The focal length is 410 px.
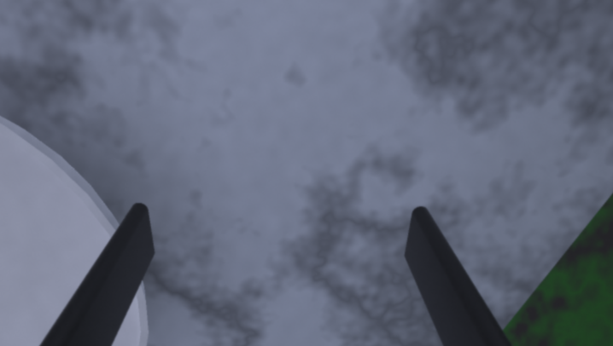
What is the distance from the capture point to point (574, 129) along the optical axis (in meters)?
0.18

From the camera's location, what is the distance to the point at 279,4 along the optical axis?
157mm

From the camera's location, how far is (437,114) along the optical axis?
0.584ft

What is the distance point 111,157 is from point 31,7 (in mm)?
63

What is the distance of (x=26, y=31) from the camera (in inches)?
6.06

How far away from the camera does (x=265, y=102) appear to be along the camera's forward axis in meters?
0.17

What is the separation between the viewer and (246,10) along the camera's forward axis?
0.514ft

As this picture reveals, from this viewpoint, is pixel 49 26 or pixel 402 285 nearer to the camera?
pixel 49 26

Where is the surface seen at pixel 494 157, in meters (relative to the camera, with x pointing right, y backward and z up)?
(0.084, -0.188, 0.007)

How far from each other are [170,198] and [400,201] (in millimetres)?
106

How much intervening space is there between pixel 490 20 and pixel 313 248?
0.12 meters

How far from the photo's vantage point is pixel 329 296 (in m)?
0.21

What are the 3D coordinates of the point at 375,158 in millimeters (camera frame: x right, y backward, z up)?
(30, -184, 6)

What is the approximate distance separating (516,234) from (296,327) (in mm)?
121

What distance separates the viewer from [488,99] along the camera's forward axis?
0.18 meters
